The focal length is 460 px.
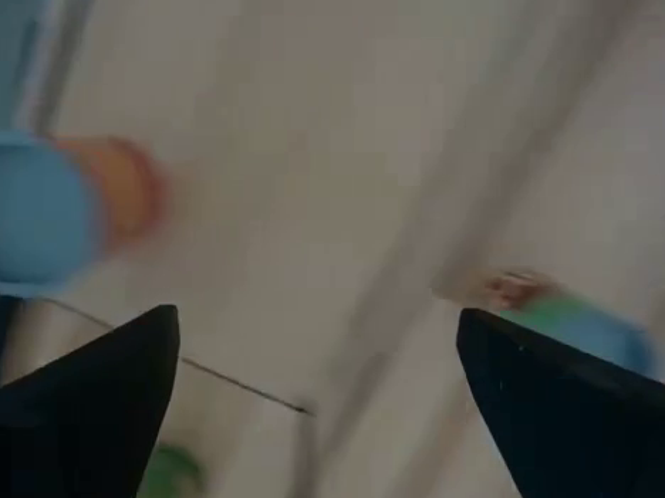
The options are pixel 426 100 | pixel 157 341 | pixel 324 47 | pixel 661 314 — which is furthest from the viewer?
pixel 661 314

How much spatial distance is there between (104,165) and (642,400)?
0.663ft

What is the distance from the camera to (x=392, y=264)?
300 millimetres

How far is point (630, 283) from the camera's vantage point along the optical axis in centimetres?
30.9

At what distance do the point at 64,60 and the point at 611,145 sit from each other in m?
0.318

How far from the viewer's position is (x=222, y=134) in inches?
9.92

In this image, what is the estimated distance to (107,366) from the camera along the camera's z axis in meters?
0.069

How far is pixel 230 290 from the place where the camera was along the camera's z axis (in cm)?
26.2

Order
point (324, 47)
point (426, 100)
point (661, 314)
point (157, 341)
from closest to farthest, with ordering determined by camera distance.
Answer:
point (157, 341) < point (324, 47) < point (426, 100) < point (661, 314)

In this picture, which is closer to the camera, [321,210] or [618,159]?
[321,210]

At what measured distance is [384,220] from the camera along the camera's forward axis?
294 mm

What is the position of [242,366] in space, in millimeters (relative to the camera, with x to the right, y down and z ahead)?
(-55, 71, 274)

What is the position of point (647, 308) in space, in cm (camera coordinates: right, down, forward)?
(20.1, 3.8, 31.3)

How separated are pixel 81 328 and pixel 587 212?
0.338 m

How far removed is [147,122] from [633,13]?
280 millimetres

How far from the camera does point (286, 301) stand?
268mm

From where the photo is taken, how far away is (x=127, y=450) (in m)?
0.074

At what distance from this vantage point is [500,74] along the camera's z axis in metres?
0.278

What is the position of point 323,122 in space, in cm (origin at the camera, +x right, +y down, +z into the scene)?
(-0.5, -6.8, 24.8)

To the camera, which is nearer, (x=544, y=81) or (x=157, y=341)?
(x=157, y=341)

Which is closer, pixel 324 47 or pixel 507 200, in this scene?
pixel 324 47

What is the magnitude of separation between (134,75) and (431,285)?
218 mm

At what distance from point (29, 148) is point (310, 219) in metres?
0.143
